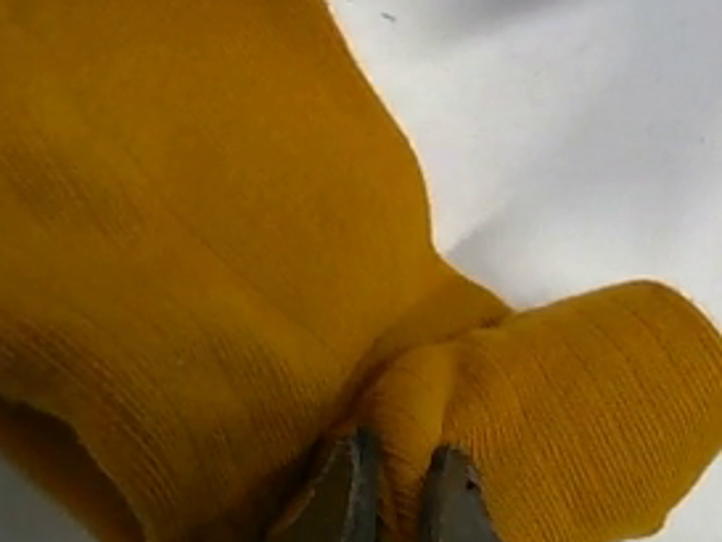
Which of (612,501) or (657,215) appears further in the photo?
(657,215)

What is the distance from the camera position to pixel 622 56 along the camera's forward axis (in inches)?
9.74

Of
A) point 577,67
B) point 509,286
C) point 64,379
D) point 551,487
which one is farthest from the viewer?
point 577,67

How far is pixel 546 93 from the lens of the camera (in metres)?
0.223

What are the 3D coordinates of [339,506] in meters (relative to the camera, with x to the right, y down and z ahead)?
(-0.002, 0.026, 0.114)

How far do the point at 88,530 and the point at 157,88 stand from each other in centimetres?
5.8

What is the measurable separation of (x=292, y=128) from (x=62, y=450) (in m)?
0.056

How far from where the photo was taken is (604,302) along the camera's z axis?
6.50 inches

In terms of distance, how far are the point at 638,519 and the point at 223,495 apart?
0.215ft

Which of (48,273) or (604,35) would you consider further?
(604,35)

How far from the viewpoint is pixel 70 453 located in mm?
127

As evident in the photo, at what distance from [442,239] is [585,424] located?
53mm

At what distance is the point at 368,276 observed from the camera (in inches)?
5.99

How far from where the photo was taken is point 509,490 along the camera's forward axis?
0.145 m

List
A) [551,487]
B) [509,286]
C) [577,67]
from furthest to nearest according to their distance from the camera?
[577,67] > [509,286] > [551,487]

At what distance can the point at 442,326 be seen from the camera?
0.537 feet

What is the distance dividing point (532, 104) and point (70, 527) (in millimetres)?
131

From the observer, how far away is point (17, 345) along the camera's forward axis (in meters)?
0.117

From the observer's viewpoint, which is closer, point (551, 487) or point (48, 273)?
point (48, 273)

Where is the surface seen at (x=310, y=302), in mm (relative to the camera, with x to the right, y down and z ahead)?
(-7, 5, 145)

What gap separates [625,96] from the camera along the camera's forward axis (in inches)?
9.68

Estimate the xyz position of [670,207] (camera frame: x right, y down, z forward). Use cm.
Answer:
(7.7, -1.6, 25.2)

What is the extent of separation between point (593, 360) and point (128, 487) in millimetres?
72
